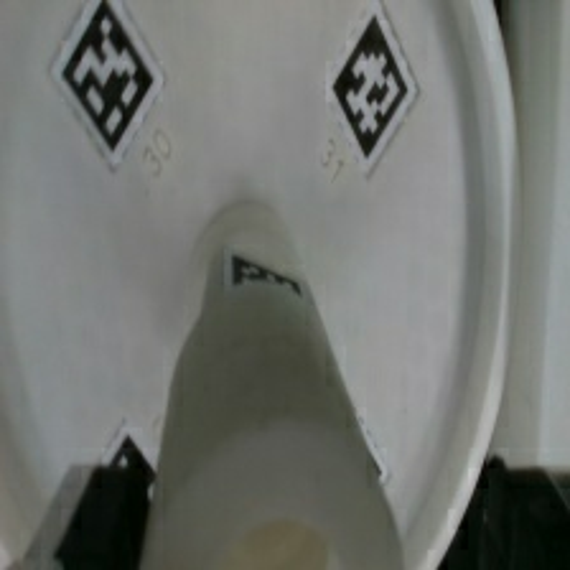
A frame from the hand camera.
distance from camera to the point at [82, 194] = 0.14 meters.
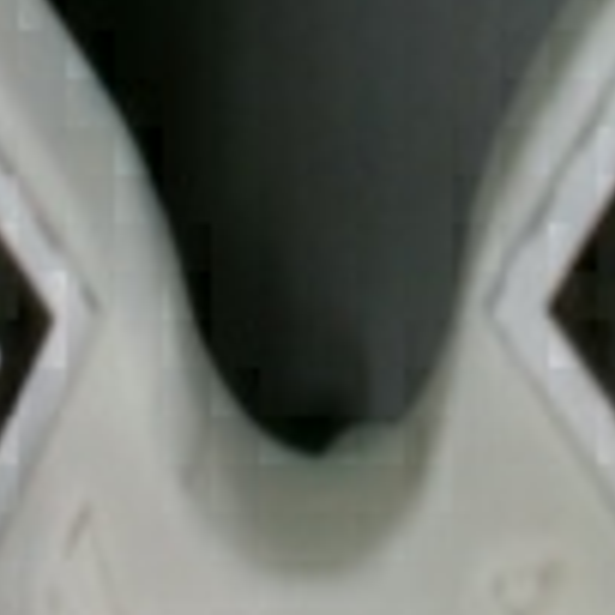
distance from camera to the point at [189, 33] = 0.11 meters.
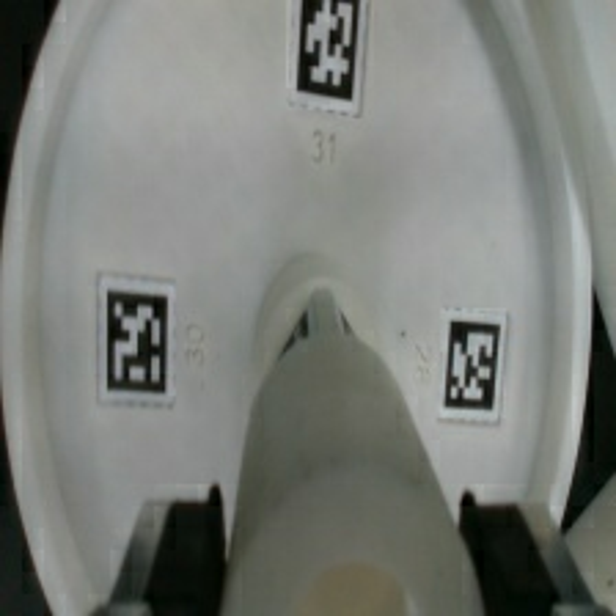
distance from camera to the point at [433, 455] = 0.17 meters.
